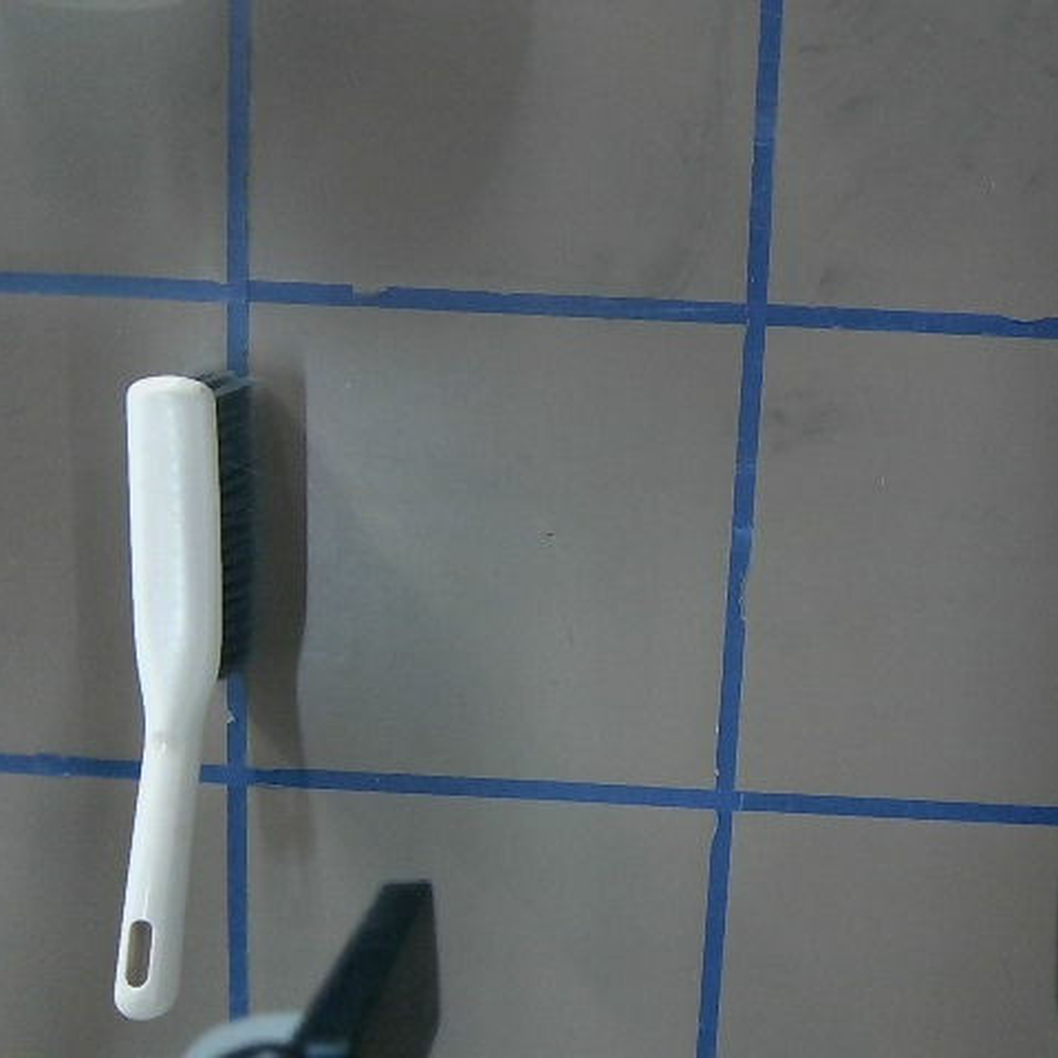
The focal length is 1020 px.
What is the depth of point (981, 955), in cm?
51.9
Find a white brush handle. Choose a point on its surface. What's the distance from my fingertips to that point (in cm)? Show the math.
Where the fingertips would meet: pixel (743, 905), depth ≈ 16.0 cm
White brush handle: pixel (173, 483), depth ≈ 43.6 cm
Forward = object depth - fingertip depth = 43.6 - 16.0 = 27.6 cm
Right of the fingertips ≈ -22.6 cm
Down from the fingertips ≈ -7.6 cm
Distance = √(forward² + right² + down²) = √(27.6² + (-22.6)² + (-7.6)²) = 36.5 cm
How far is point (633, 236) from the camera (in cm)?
47.4
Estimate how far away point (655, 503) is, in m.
0.491
